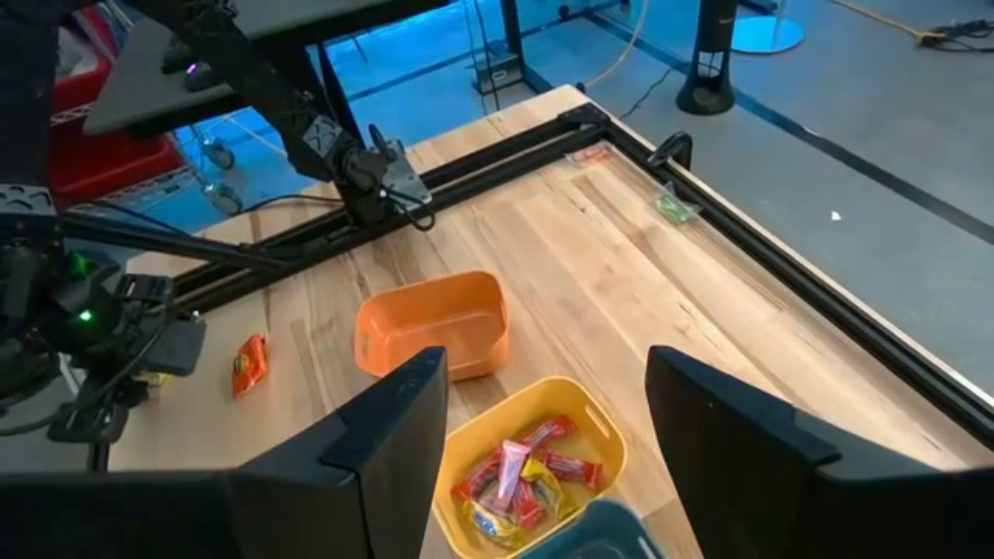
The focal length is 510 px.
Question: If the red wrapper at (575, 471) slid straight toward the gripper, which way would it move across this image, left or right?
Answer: Left

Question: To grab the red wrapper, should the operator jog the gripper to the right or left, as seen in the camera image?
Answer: Right

